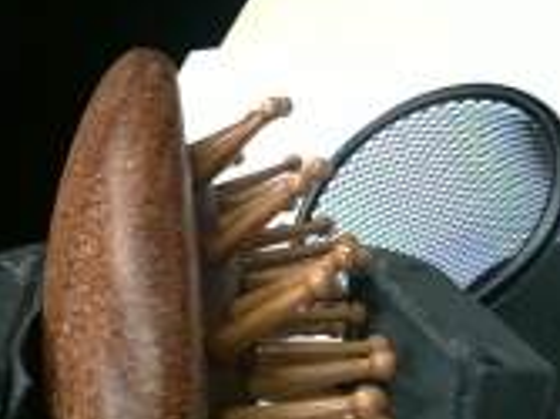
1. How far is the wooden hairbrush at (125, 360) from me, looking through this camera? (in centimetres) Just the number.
6.7
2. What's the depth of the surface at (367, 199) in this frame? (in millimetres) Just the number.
266
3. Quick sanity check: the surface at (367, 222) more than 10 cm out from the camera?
Yes.
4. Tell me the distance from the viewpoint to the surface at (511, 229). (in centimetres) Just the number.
25.4
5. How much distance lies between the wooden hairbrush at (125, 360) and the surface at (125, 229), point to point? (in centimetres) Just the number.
1.3
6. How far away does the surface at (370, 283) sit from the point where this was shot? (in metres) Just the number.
0.098
